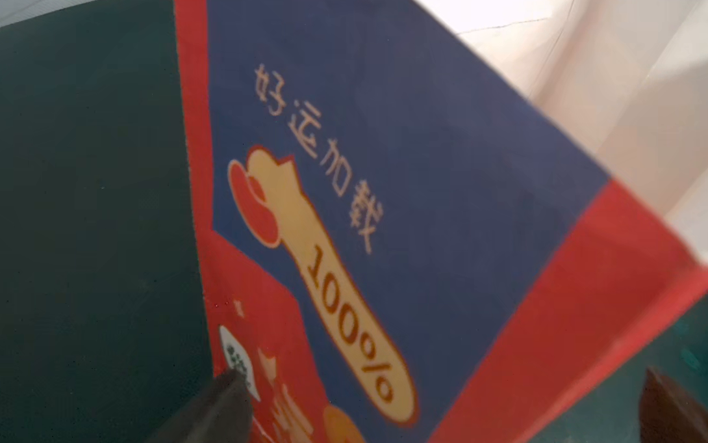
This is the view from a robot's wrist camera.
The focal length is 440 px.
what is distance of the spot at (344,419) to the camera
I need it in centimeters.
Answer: 11.5 cm
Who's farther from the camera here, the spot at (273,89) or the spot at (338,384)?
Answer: the spot at (338,384)
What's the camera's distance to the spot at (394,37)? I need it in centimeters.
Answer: 5.9 cm
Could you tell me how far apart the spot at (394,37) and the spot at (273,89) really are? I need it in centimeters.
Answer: 3.5 cm
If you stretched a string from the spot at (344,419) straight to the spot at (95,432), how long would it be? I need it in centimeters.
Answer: 20.5 cm
